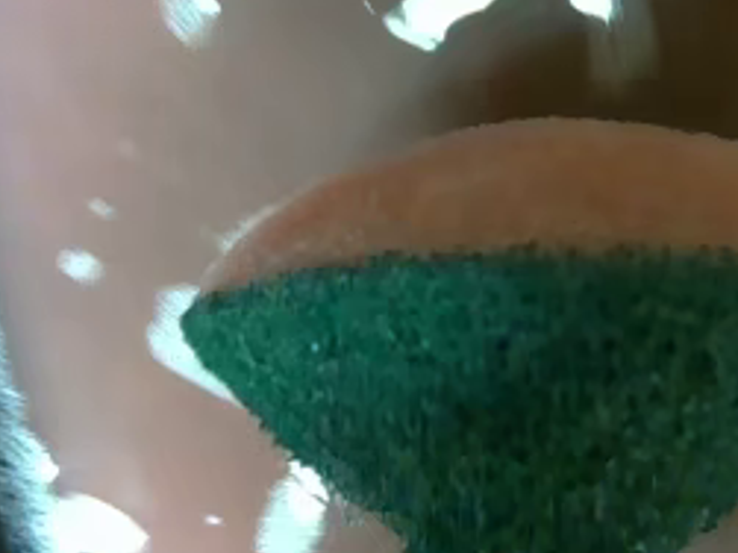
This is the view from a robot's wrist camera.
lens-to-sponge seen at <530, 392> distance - 0.07 m.
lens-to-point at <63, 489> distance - 0.16 m.
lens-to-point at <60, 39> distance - 0.13 m.
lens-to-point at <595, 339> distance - 0.07 m.
